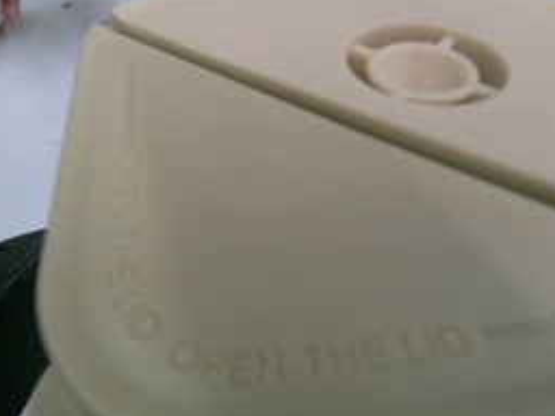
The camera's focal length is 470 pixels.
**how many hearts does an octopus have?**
An octopus has three hearts.

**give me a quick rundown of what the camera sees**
It's a slightly blurry close-up of a cream plastic lid with a rounded corner and raised lettering along its edge. A seam runs diagonally across it, with a round recessed feature on the far side. A pale surface and something dark show at the left edge.

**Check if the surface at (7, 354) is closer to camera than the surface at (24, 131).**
yes

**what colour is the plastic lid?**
It's a cream or off-white colour.

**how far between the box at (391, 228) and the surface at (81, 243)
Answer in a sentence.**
It comes to 2.0 cm.

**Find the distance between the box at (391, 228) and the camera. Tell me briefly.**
Close to 3.2 cm.

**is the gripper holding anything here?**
I can't tell, since no gripper is clearly visible and no grasp can be seen in this view.

